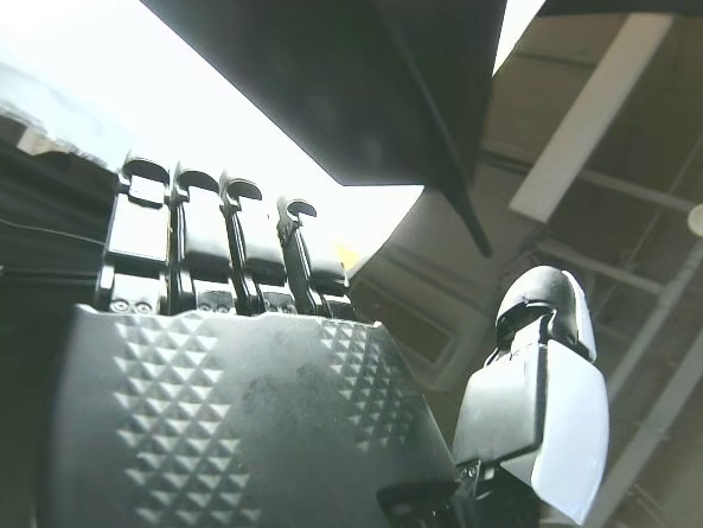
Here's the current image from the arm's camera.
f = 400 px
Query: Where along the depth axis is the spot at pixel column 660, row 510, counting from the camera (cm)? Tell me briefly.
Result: The spot at pixel column 660, row 510 appears at a camera distance of 192.1 centimetres.
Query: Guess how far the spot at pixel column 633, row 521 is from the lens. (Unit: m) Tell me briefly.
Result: The distance between the lens and the spot at pixel column 633, row 521 is 1.954 metres.
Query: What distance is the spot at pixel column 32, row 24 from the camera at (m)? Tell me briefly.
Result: The depth of the spot at pixel column 32, row 24 is 0.359 metres.
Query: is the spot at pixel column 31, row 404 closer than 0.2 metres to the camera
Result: No
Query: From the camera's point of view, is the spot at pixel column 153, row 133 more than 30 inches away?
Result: No
